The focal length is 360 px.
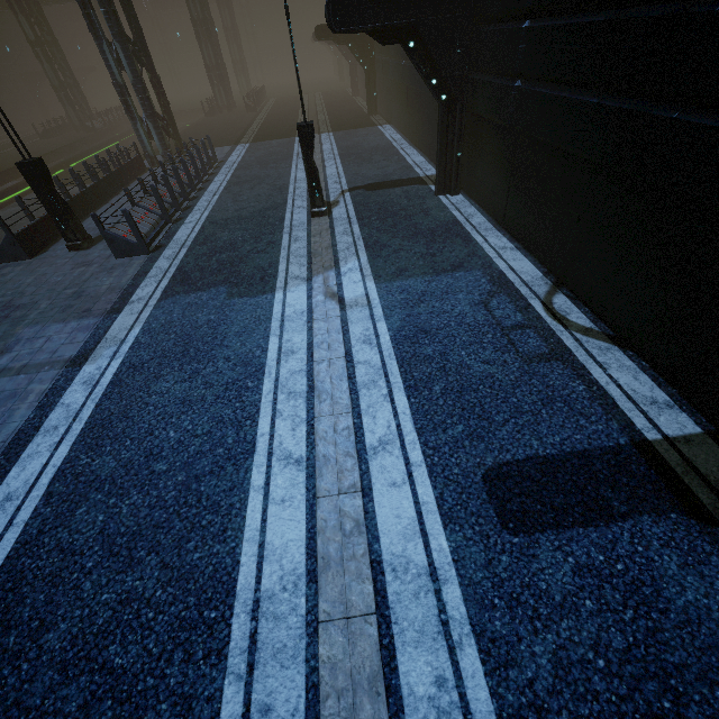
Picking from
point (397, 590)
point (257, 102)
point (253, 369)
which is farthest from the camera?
point (257, 102)

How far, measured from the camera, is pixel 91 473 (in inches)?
195

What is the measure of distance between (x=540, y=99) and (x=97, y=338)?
9897 mm

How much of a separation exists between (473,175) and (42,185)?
40.4ft

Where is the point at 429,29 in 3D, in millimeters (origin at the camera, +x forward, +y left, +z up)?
(8930, -1744, 8190)

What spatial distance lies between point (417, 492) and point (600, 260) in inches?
199

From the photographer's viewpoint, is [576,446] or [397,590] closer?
[397,590]

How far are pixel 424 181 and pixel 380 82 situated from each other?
16.0m

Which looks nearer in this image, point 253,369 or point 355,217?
point 253,369

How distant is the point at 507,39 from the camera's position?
757 cm

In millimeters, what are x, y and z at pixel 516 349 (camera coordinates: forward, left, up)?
(5957, -2597, 158)

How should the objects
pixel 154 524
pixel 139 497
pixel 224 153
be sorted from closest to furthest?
1. pixel 154 524
2. pixel 139 497
3. pixel 224 153

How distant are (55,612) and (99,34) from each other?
73.2 ft

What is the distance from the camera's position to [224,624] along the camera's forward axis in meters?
3.48

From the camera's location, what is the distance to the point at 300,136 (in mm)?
9898

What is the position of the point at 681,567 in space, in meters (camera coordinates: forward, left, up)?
(3.46, -3.10, -2.01)

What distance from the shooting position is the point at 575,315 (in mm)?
6488

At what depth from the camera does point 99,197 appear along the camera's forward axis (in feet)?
48.9

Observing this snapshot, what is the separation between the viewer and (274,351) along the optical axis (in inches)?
258

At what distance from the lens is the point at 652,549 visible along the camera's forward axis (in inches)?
142

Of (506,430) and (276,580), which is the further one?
(506,430)

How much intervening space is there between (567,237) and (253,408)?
258 inches

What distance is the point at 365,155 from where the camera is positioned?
660 inches
